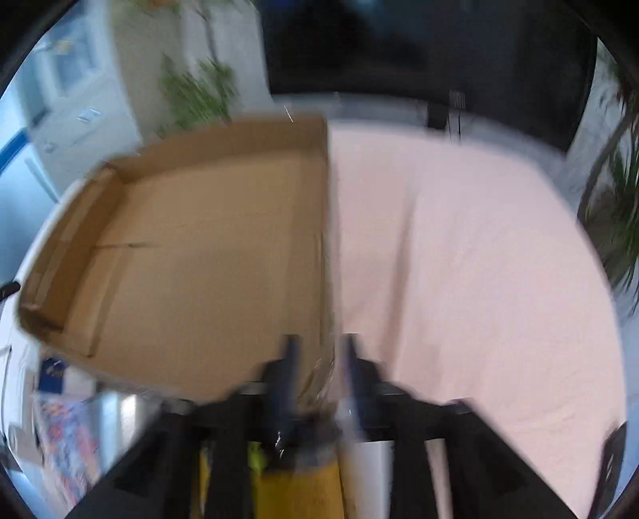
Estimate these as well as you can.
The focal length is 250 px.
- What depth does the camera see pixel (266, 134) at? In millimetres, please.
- 306 millimetres
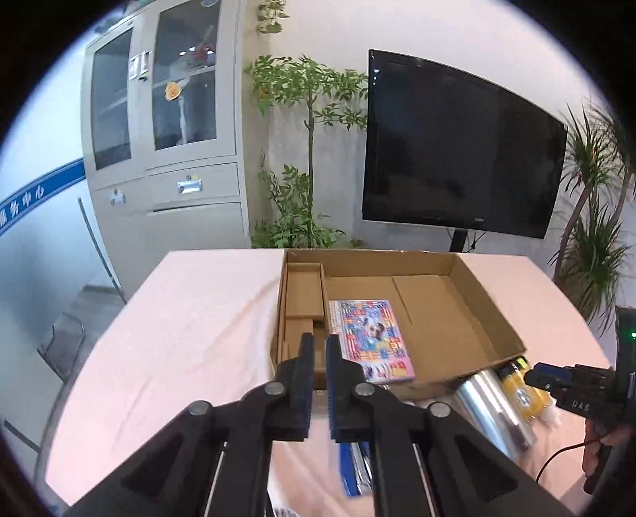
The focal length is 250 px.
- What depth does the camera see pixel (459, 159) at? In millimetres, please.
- 795 millimetres
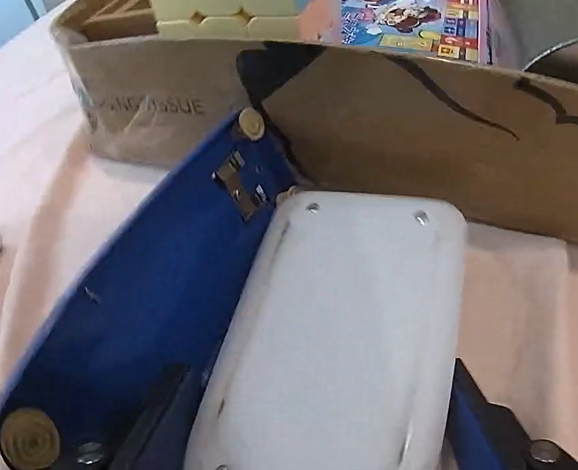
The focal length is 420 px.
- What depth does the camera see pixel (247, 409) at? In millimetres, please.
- 109 millimetres
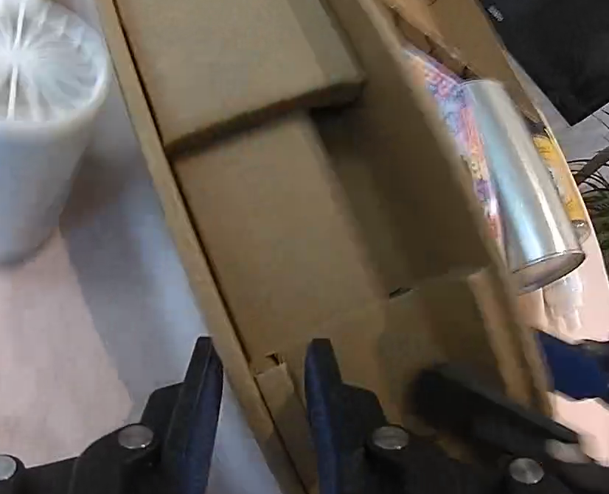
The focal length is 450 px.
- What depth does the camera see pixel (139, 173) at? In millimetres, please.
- 218 millimetres
